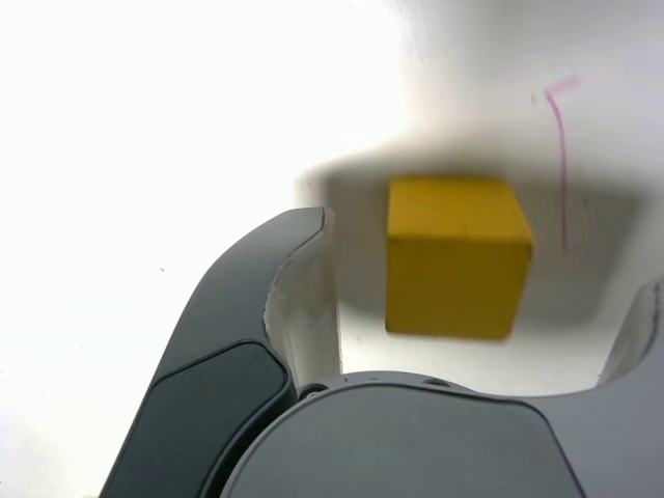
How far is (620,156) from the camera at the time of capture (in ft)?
0.43

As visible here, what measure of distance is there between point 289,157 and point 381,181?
3.4 centimetres

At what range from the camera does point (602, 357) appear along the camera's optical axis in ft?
0.59

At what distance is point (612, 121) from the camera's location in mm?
125

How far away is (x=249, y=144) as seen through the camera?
0.15 m

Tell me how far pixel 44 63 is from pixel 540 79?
0.17 metres

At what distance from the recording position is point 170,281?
194 mm

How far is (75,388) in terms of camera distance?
0.868ft

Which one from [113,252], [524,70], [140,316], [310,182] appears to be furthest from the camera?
[140,316]

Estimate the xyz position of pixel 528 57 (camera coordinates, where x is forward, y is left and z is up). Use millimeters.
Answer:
(118, -59, 57)

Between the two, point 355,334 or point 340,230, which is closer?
point 340,230

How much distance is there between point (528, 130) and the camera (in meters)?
0.13

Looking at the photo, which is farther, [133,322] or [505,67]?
[133,322]

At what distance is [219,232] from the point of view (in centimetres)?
17.3

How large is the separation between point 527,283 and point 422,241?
0.247 feet

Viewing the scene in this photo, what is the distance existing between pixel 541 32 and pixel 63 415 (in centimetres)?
35.4

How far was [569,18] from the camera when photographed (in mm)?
111

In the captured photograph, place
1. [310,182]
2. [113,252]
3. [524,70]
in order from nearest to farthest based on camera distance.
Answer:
[524,70] → [310,182] → [113,252]

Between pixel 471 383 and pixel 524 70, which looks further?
pixel 471 383

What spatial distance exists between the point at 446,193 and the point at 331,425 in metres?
0.10

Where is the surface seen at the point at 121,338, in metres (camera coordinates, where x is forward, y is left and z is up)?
(0.226, 0.116, -0.050)

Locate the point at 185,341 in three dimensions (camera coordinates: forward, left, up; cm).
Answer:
(7.6, 2.7, -1.7)

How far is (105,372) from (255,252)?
209 mm
